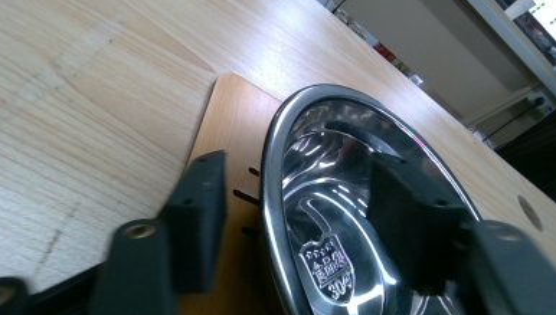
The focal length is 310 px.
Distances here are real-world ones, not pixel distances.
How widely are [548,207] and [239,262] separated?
1.724 feet

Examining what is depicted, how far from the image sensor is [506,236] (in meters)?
0.062

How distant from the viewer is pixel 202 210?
70mm

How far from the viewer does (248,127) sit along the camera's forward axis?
16.2 centimetres

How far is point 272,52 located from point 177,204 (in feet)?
0.568

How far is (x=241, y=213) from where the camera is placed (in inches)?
5.22

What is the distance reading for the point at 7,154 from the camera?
9.6 cm

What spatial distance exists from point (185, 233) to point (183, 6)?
6.41 inches

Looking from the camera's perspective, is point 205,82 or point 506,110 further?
point 506,110

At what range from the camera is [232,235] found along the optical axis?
125 mm

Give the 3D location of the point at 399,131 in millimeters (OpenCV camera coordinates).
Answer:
(61, -13, 157)

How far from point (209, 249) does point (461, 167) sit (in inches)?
13.13

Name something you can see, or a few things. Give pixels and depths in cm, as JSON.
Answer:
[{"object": "monitor", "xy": [545, 10], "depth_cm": 152.3}]

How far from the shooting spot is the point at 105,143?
11.7 cm

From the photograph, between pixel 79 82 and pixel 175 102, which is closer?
pixel 79 82

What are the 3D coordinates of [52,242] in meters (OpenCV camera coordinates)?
(-0.068, 0.026, 0.092)

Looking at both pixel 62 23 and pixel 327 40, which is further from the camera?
pixel 327 40

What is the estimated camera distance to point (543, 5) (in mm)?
1508
